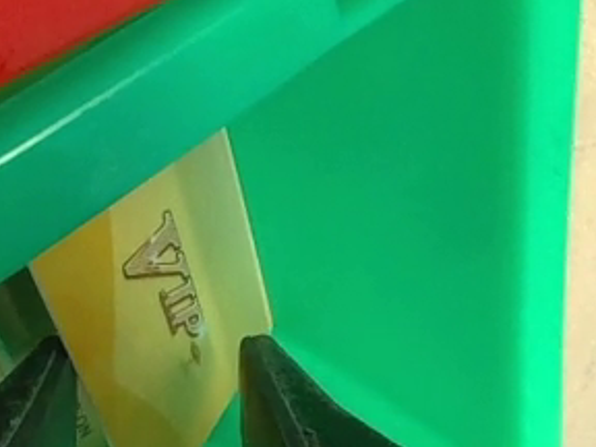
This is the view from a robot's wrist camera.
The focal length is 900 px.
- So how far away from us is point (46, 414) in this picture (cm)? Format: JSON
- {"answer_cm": 10.7}
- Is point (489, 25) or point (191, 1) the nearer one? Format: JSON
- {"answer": "point (191, 1)"}
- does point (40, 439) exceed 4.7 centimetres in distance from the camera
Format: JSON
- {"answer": true}
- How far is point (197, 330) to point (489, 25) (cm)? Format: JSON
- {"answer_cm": 7.1}
